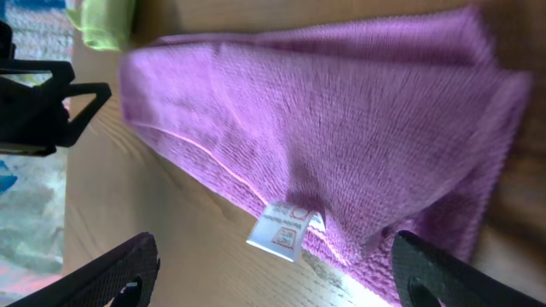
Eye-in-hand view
Query: I need to know which of the purple cloth at pixel (347, 118) and the green cloth at pixel (103, 18) is closer to the gripper fingertips.
Result: The purple cloth.
Query: State the lateral offset of the white label at pixel (277, 234) with respect to the gripper tips. Use cm.
Result: Right by 0.3 centimeters.
